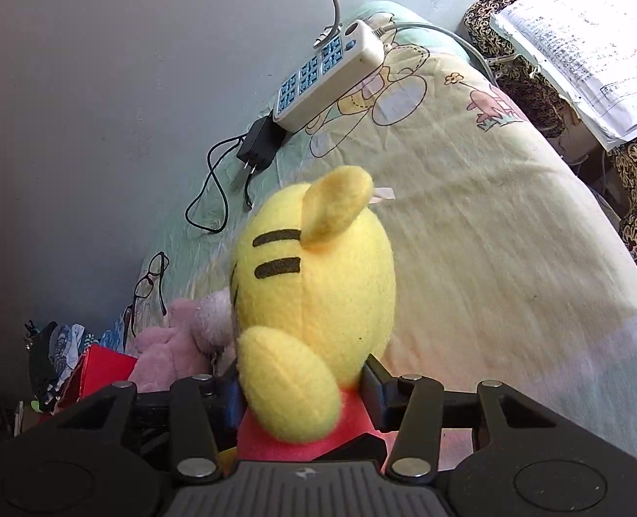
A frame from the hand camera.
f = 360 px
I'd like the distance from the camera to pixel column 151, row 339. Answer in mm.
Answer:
291
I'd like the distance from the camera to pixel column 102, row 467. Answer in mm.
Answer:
48
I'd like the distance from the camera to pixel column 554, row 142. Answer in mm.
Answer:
656
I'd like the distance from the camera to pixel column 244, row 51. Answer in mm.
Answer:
522
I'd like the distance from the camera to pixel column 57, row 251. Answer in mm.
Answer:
774
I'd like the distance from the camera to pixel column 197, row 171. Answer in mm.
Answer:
686
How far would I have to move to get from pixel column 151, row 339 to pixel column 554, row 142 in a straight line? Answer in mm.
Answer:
825
